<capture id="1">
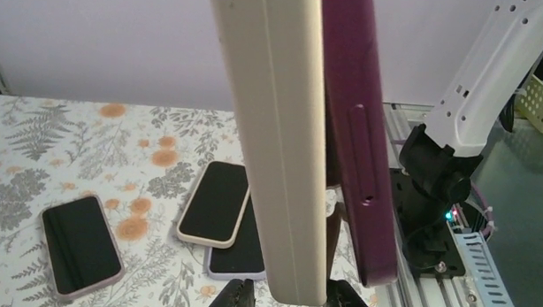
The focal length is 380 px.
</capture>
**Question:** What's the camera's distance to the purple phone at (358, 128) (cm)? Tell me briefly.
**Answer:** I'd estimate 5.7 centimeters.

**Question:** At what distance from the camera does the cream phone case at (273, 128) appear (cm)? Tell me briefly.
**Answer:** 5.5 centimeters from the camera.

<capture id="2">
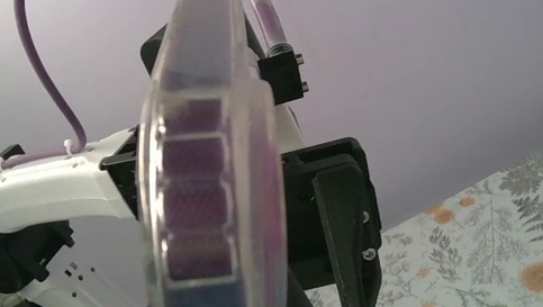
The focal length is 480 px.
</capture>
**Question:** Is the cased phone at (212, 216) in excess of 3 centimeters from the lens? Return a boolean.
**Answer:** True

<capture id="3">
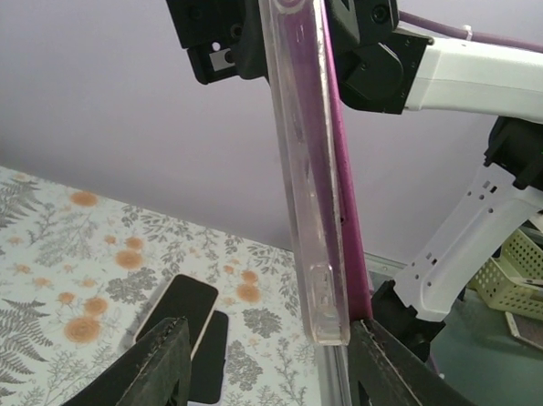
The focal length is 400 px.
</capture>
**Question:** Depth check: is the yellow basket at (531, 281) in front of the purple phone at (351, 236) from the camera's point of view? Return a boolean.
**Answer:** False

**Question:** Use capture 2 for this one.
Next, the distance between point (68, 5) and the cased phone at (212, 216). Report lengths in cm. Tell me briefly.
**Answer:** ~72.7 centimeters

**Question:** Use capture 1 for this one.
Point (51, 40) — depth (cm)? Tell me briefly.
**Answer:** Roughly 72.2 centimeters from the viewpoint.

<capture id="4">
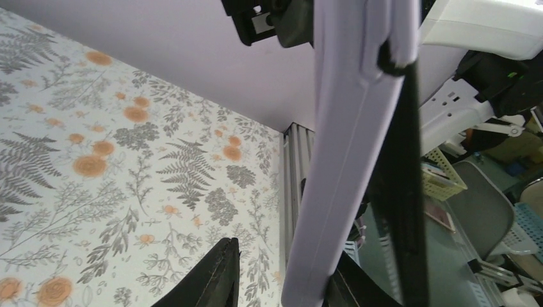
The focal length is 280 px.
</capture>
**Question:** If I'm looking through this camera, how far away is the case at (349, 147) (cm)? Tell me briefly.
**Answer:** About 5.3 centimeters.

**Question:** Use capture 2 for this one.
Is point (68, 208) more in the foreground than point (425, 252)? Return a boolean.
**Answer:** True

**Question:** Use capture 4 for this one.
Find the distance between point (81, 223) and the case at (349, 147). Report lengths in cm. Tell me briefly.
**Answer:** Somewhere around 39.8 centimeters.

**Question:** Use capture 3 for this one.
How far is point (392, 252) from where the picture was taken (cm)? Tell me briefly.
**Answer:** Estimated at 86.6 centimeters.

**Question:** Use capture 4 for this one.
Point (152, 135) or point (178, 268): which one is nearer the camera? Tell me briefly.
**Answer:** Going with point (178, 268).

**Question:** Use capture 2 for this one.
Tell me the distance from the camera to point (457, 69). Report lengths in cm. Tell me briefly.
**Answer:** Depth: 75.4 centimeters.

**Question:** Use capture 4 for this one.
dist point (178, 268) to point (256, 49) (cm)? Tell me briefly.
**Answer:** Straight line: 49.0 centimeters.

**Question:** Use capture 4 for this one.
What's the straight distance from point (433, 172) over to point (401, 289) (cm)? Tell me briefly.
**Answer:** About 88.7 centimeters apart.

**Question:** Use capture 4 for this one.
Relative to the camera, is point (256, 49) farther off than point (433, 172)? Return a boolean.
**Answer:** False

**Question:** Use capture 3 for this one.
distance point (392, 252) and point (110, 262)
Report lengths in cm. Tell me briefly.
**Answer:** Close to 57.7 centimeters.

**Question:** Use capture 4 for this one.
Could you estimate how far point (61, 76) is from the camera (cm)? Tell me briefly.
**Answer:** The depth is 49.0 centimeters.

